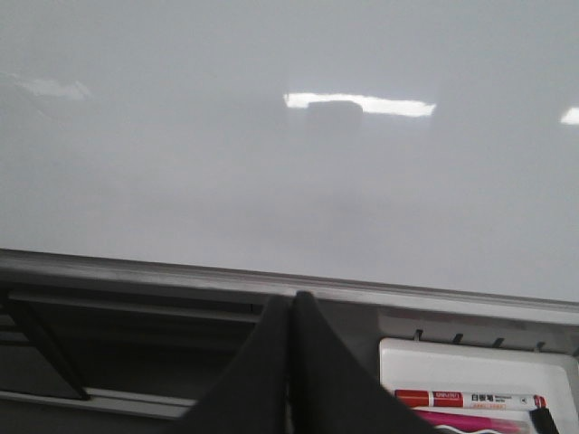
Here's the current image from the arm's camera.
Question: How far does the red pen at pixel (x=470, y=398) sit from the white tray at pixel (x=479, y=363)? Answer in millimetres. Number only.
Answer: 41

Question: How far does the spot at pixel (x=278, y=339) sit from the spot at pixel (x=456, y=15)? Answer in millimetres. Number only.
Answer: 272

Question: How far does the spot at pixel (x=219, y=84) sit from the spot at pixel (x=26, y=261)? Answer in millimetres. Number only.
Answer: 221

Question: How far does the spot at pixel (x=475, y=390) sit from the spot at pixel (x=329, y=366)? Answer in millimetres. Number only.
Answer: 429

Question: What depth would a depth sensor at the camera report for the white tray at pixel (x=479, y=363)? Answer in millimetres. Number only.
Answer: 457

Question: depth from camera for the spot at pixel (x=388, y=374)
Answer in millimetres. Number only.
Answer: 449

